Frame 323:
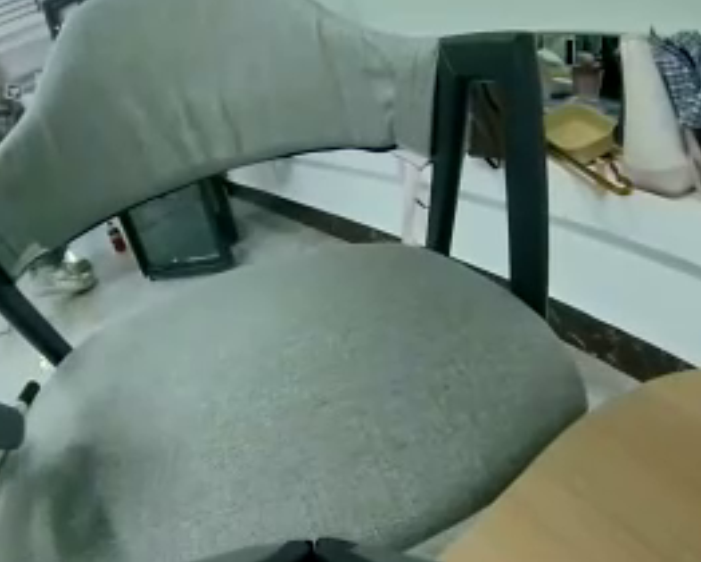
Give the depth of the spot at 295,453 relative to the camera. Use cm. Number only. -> 20.4
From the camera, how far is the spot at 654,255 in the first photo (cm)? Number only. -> 63.9
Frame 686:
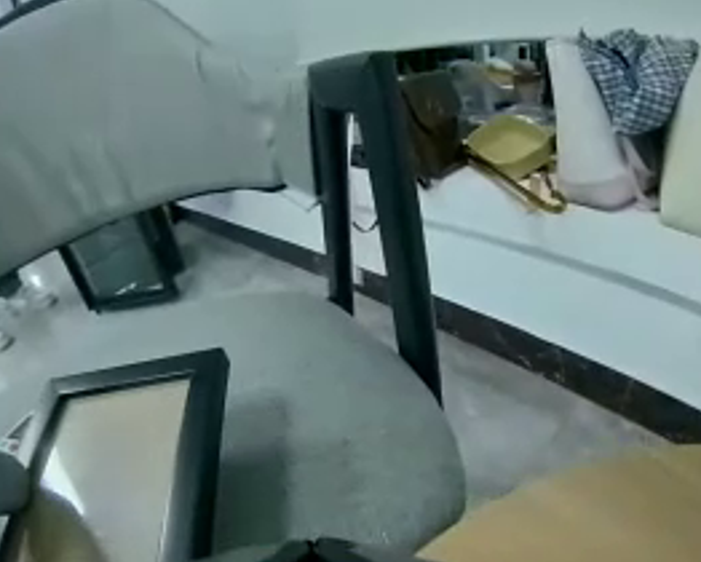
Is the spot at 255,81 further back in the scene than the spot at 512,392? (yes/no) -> no
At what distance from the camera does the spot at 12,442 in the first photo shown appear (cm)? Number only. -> 17.5
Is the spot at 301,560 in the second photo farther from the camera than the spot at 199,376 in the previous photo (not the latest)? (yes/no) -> no
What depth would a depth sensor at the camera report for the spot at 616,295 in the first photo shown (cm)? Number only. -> 72.9
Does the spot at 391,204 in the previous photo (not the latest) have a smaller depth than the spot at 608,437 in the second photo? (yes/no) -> no
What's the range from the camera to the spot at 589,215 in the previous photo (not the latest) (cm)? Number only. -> 70.7
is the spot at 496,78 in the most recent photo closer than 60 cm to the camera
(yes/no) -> no
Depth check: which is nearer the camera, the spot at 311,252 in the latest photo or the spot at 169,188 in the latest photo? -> spot at 169,188 in the latest photo
